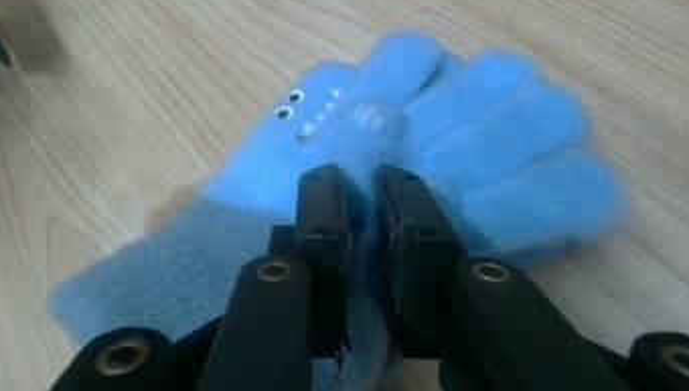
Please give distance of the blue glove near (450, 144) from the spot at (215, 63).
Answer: 99 mm
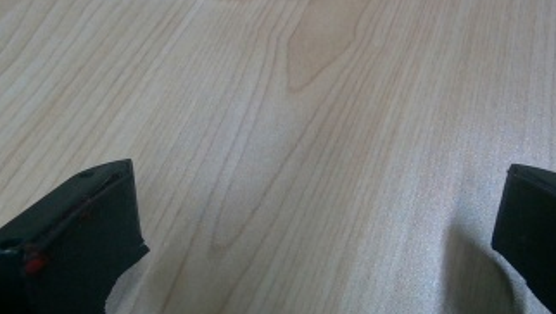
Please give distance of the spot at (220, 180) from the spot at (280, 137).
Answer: 24 mm
